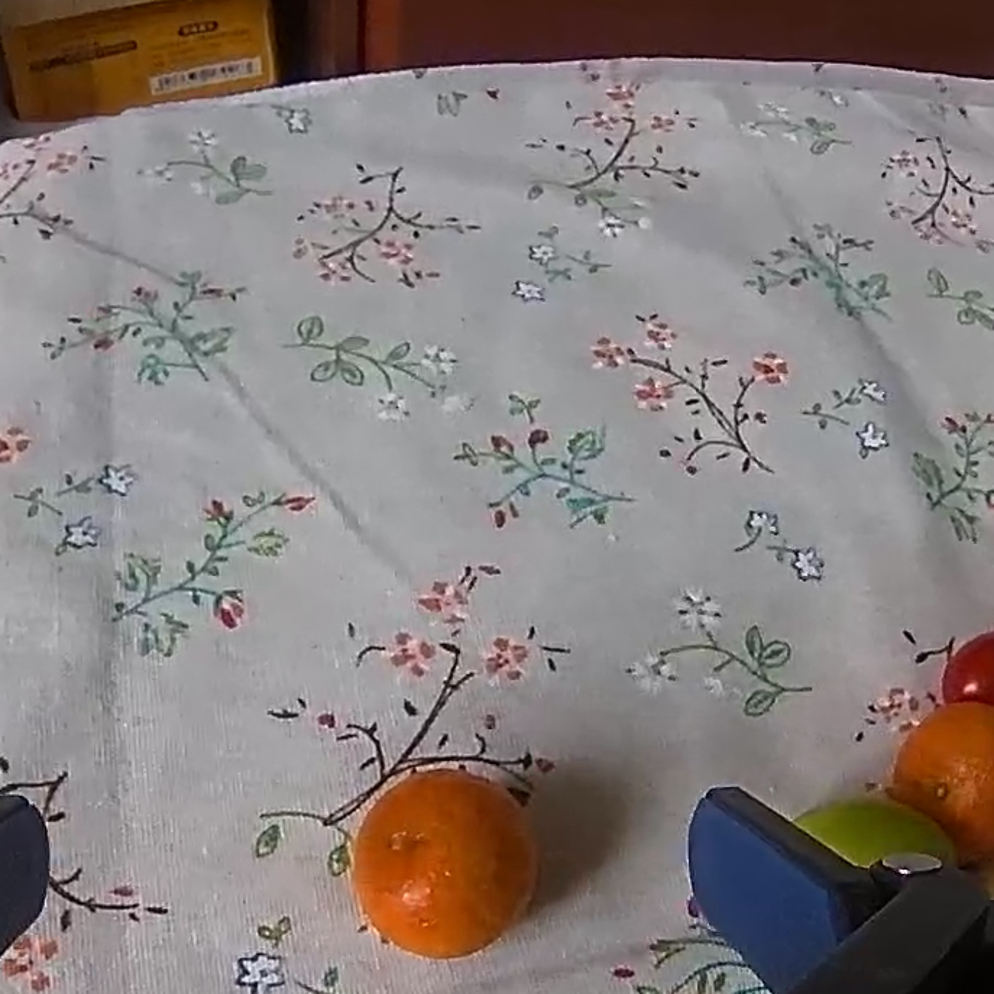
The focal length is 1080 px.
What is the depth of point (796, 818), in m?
0.21
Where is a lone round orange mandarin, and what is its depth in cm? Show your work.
Position in the image: (446, 864)
Edge pixels: (433, 769), (454, 959)
Span in the image = sqrt((454 - 433)^2 + (959 - 769)^2) = 191 px
Actual span: about 3.4 cm
Distance = focal length * actual span / span in the image = 1080 * 3.4 / 191 = 19.2 cm
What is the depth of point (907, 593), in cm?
24.0
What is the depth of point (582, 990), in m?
0.19
